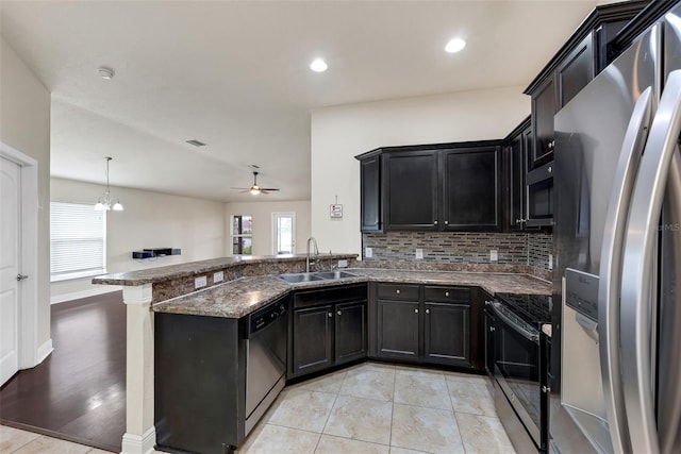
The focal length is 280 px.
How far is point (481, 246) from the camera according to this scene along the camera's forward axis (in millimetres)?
3240

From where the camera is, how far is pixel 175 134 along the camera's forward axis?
447cm

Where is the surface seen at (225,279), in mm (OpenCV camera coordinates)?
(-1045, 472, 2525)

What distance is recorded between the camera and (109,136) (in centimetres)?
444

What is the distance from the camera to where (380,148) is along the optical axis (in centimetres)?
325

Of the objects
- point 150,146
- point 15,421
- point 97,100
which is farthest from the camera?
point 150,146

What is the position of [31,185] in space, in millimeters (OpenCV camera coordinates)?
(-3107, -417, 2805)

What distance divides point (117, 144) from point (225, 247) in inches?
243

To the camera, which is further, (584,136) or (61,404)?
(61,404)

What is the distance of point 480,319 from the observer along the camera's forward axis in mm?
2604

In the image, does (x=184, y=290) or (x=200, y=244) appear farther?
(x=200, y=244)

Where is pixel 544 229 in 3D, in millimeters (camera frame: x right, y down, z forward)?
(1836, 19, 2514)

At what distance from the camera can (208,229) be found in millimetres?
9664

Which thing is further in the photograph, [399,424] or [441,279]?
[441,279]

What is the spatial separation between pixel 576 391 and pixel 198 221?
10036 millimetres

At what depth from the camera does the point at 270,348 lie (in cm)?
212

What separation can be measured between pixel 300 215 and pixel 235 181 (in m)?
2.63

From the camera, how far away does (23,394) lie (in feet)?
7.70

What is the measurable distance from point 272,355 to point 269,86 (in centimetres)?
273

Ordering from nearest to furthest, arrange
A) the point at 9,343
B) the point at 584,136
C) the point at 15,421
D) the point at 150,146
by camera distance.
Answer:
the point at 584,136 < the point at 15,421 < the point at 9,343 < the point at 150,146

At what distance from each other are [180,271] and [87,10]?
6.57ft

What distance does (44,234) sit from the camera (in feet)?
10.0

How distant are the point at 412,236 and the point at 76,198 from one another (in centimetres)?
701
